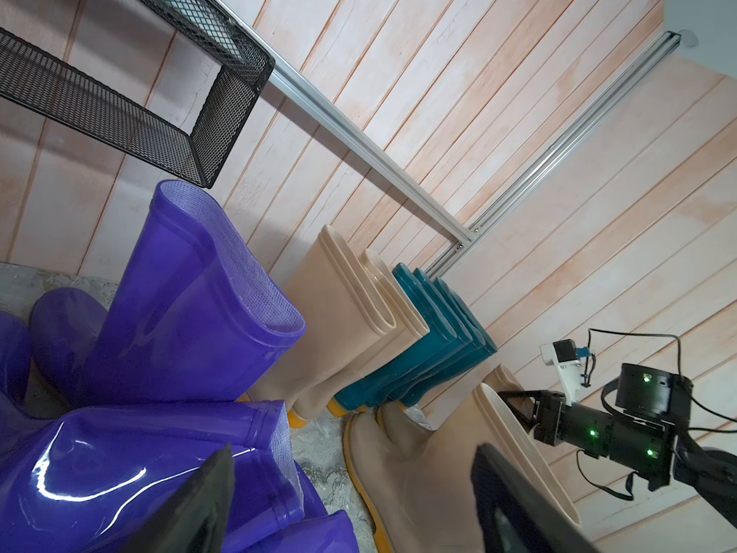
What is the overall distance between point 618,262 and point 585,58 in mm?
409

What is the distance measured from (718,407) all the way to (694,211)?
0.351 meters

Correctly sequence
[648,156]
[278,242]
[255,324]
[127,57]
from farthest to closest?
[648,156], [278,242], [127,57], [255,324]

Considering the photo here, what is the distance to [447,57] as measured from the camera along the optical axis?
520mm

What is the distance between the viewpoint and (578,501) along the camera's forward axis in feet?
2.195

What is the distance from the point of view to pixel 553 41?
0.607 m

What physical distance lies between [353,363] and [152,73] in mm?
408

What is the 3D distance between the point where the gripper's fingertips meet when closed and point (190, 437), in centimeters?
18.0

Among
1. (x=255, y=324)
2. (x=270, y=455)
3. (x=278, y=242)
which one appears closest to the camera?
(x=255, y=324)

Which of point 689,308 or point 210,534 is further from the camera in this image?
point 689,308

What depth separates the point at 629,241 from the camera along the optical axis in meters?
0.704

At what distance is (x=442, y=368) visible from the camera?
0.629m

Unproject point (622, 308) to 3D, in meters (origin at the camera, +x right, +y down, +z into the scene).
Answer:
(0.543, 0.066, 0.693)

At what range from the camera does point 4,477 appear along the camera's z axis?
17.3cm

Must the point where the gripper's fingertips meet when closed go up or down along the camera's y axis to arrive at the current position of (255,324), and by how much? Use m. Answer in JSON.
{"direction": "up", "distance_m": 0.023}

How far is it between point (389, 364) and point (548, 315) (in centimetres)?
46.5

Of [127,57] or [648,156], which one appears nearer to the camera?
[127,57]

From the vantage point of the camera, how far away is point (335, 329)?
37.0 centimetres

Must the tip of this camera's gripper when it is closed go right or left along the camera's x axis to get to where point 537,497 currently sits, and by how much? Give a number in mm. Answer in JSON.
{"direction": "right", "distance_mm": 43}

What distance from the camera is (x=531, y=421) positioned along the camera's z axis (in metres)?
0.499

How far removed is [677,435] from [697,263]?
16.35 inches

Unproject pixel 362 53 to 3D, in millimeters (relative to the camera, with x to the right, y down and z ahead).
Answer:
(-10, -299, 451)

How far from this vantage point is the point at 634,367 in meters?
0.430

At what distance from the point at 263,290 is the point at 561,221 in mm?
790

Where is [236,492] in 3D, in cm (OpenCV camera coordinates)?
(-9.7, 14.8, 21.9)

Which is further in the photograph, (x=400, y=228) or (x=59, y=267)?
(x=400, y=228)

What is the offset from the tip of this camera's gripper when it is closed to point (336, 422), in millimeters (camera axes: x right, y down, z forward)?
(-55, 197, 463)
